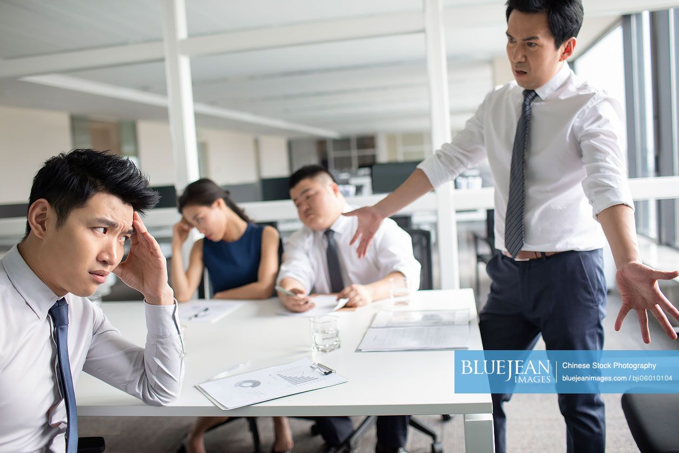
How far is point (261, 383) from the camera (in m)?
1.34
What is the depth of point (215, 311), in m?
2.18
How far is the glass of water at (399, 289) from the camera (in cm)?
203.3
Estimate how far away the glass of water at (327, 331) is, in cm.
157.8
